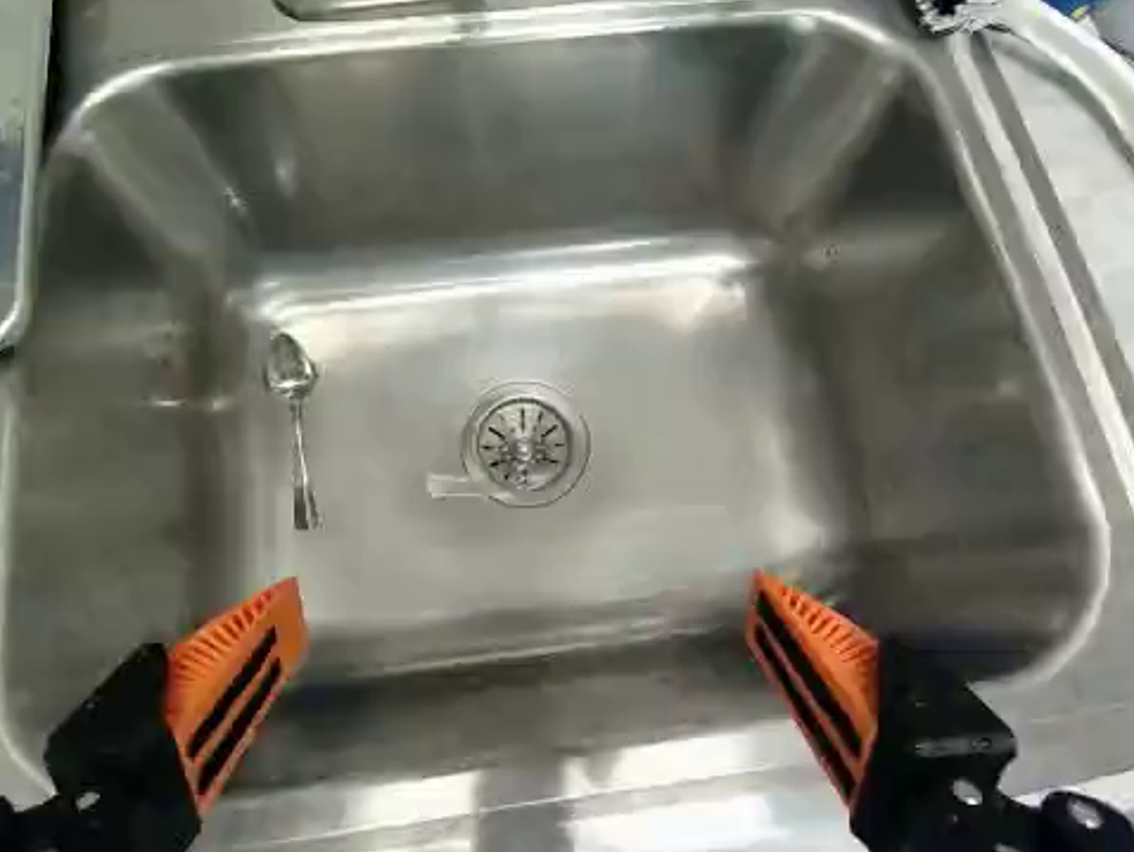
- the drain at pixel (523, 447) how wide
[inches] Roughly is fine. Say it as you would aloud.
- four inches
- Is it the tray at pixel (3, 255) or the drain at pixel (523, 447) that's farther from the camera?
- the drain
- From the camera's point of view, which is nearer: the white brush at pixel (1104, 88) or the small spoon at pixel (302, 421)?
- the white brush
